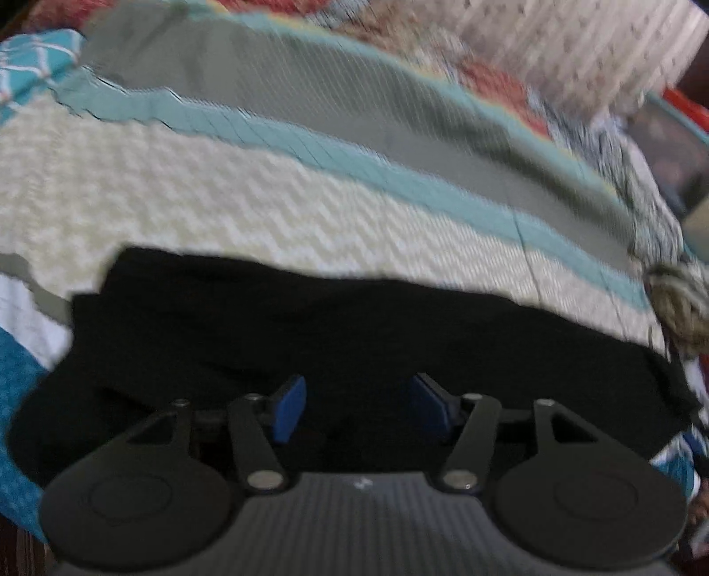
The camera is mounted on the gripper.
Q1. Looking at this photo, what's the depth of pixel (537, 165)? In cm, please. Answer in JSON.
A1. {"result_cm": 57.0}

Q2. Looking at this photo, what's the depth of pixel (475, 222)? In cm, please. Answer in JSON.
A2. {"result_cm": 44.8}

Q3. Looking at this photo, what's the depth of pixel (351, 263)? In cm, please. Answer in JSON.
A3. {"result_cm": 30.4}

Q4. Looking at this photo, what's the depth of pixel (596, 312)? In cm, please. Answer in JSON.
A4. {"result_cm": 43.1}

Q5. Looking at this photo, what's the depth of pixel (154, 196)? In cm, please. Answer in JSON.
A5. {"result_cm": 25.7}

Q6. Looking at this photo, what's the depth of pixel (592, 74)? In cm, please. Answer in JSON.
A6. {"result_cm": 88.6}

